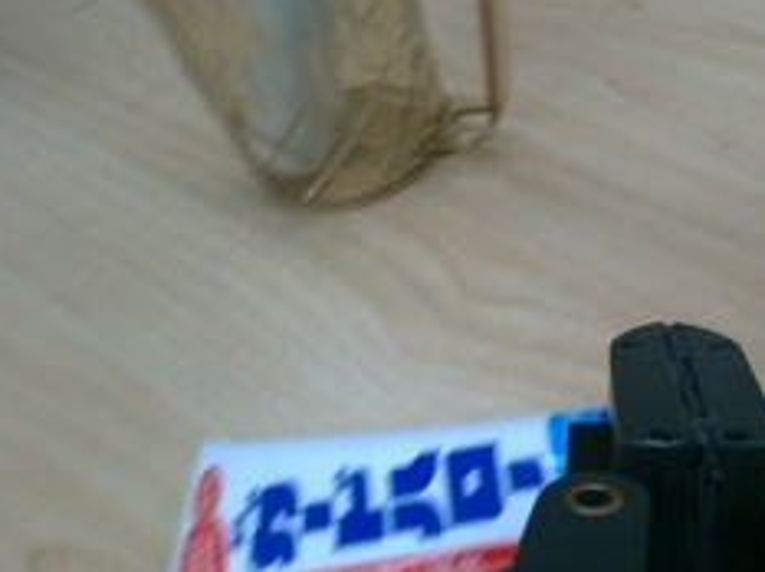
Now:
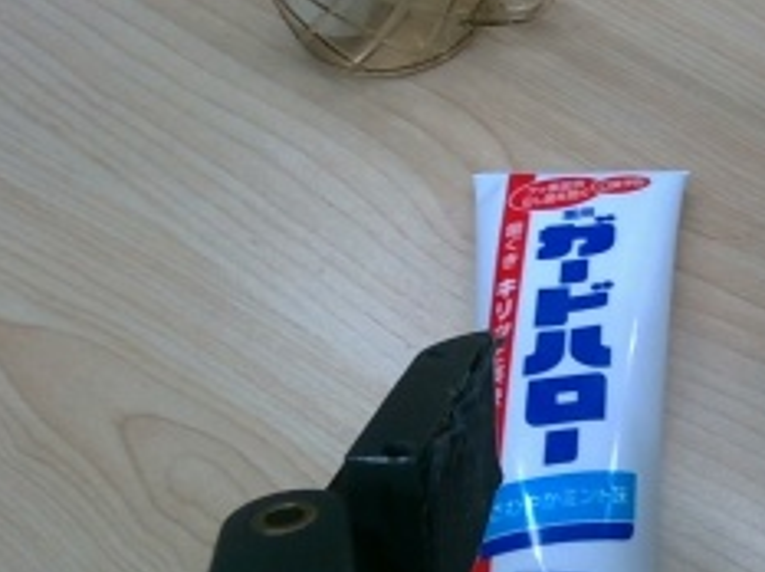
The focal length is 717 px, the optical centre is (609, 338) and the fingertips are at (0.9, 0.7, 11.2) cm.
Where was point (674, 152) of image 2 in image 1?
[617, 260]
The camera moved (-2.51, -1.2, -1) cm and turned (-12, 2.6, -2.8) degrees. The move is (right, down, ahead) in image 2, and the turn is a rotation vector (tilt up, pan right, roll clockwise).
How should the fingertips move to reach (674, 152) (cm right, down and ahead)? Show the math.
In image 1: (617, 260)
Lens distortion: small
Corrected for the turn = (617, 260) rotated by (12, -2.6, 2.8) degrees = (592, 102)
Parallax in x = 592 - 674 = -82 px
Pixels from centre = 592 - 609 = -17 px
Depth = (focal length * move right - pixels from centre * move ahead) / parallax = (717 * (-2.51) - (-17) * (-1)) / (-82) = (-1799.67 - 17) / (-82) = -1816.67 / (-82) = 22.2 cm
Right of the camera = (x - centre x) * depth / focal length = (674 - 609) * 22.2 / 717 = 2.0 cm
Down from the camera = (y - centre y) * depth / focal length = (152 - 338) * 22.2 / 717 = -5.8 cm
Offset = (right, down, depth) - fingertips = (2.0, -5.8, 22.2) - (0.9, 0.7, 11.2) = (1.1, -6.5, 11.0) cm
Between the fingers? no
